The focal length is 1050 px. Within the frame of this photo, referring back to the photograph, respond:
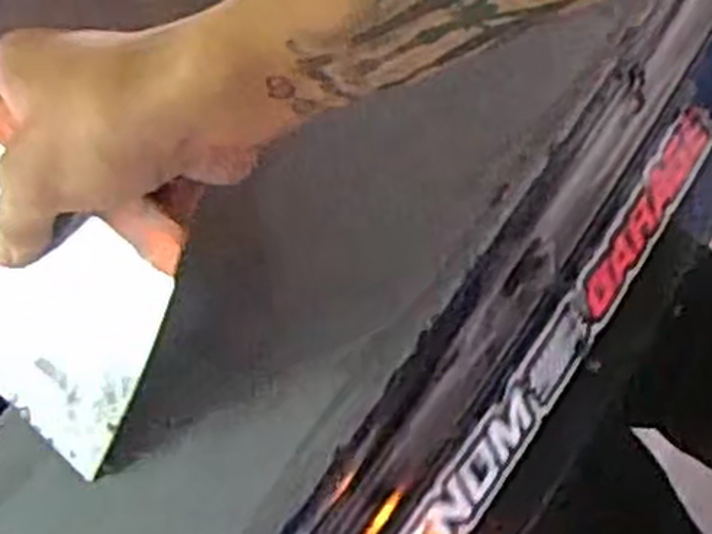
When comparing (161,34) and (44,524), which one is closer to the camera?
(161,34)

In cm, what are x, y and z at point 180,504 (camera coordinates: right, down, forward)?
(-6.2, 8.5, 38.4)

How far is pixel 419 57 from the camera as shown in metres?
0.330

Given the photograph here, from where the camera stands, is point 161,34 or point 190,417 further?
point 190,417

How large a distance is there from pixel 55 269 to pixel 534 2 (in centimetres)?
20.1

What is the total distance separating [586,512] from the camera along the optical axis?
107.6cm

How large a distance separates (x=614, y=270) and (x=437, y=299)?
5.11 inches

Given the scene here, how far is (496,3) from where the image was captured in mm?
313

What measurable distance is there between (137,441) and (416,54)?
6.92 inches

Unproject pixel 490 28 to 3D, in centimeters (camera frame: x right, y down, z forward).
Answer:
(4.2, -7.4, 32.3)

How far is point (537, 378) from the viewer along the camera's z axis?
46.8cm

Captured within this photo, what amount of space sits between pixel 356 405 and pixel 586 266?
151 mm

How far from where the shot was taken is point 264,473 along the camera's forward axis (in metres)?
0.384

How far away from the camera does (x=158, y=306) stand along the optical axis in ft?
1.232

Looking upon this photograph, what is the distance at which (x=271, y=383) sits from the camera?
0.399 meters

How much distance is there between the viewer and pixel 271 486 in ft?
1.252

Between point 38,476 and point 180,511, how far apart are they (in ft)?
0.174

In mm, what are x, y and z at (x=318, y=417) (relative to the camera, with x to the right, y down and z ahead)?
(-13, 55, 388)

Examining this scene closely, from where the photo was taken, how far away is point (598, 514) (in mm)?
1075

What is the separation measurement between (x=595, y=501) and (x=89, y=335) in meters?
0.797
